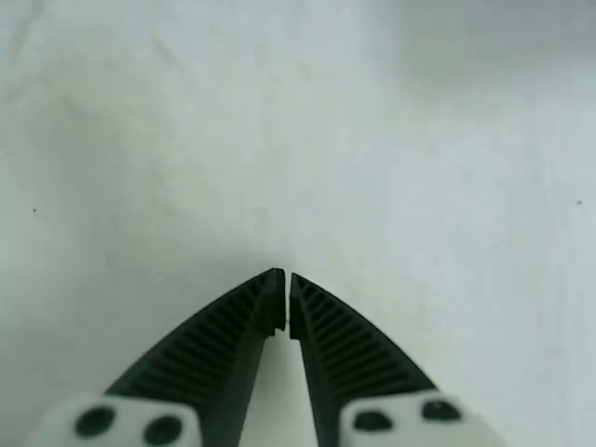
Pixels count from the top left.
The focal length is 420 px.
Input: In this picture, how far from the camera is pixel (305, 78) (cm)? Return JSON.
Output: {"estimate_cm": 14.6}
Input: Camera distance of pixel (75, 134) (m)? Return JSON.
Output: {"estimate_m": 0.149}
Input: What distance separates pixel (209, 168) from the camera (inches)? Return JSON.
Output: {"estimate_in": 5.7}
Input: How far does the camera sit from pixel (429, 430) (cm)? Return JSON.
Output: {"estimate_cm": 7.3}
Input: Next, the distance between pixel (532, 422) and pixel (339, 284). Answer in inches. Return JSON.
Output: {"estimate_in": 2.8}
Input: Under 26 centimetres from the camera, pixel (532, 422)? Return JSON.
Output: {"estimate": true}
